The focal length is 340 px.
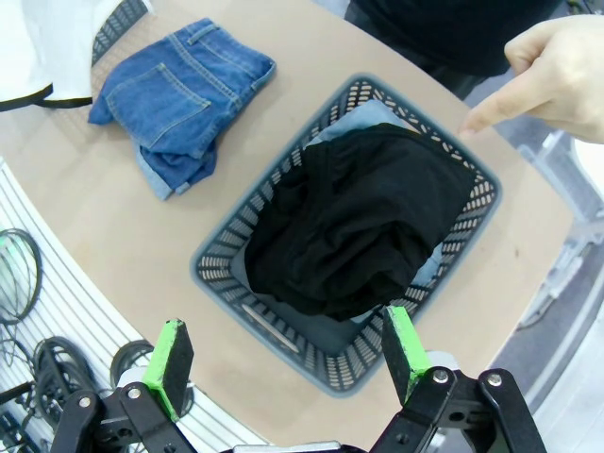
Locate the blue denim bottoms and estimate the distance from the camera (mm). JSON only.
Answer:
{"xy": [177, 91], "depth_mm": 466}

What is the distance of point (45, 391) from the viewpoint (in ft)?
1.83

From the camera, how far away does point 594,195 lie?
4.376 ft

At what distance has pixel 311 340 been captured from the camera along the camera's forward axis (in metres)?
0.46

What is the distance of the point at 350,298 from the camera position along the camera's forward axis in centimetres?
35.0

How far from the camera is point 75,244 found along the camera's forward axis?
1.562 ft

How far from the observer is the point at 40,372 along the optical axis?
1.865ft

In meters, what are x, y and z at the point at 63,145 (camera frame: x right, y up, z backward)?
(-0.424, 0.159, -0.493)

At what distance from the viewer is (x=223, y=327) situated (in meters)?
0.46

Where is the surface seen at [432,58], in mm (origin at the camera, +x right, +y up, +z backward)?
(262, 355, -591)

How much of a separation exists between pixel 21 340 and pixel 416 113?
3.056 ft

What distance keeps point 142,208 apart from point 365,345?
14.56 inches

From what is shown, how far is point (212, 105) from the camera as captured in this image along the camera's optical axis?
0.46 meters

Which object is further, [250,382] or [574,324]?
[574,324]

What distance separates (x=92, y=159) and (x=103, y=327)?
1.119ft

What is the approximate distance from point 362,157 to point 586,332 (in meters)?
1.72

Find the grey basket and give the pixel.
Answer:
[223,269]

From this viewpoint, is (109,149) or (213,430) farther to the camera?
(213,430)

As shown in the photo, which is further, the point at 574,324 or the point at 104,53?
the point at 574,324
